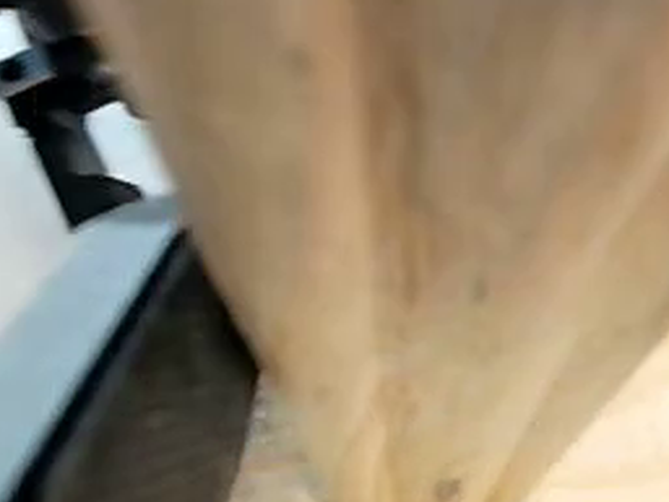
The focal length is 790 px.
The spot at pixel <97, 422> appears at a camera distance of 62 millimeters.
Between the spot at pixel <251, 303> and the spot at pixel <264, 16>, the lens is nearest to the spot at pixel <264, 16>.
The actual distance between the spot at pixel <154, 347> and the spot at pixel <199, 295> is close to 7 millimeters.
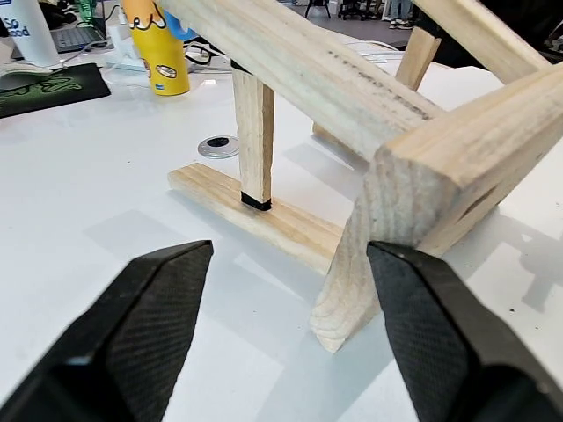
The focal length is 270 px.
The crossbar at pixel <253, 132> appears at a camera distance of 177 millimeters.
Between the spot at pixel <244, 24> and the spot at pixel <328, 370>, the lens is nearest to the spot at pixel <244, 24>.
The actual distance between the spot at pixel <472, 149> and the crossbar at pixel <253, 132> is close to 131 millimeters.
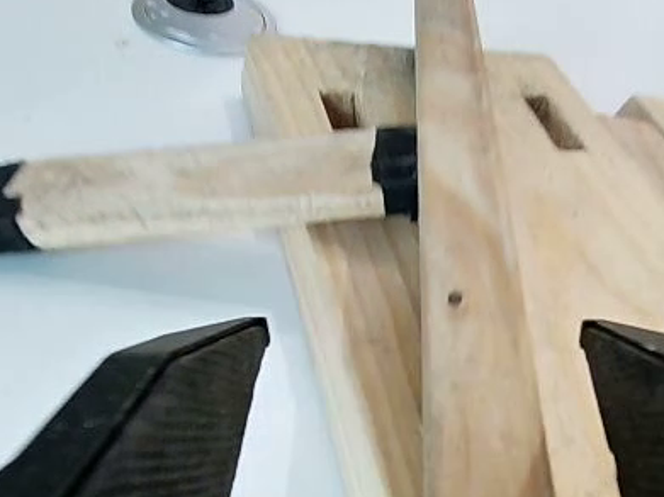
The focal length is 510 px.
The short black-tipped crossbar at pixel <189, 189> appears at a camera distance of 156 millimeters.
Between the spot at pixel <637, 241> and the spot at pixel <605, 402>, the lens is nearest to the spot at pixel <605, 402>.
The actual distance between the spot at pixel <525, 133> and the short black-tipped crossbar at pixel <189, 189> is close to 131 millimeters.
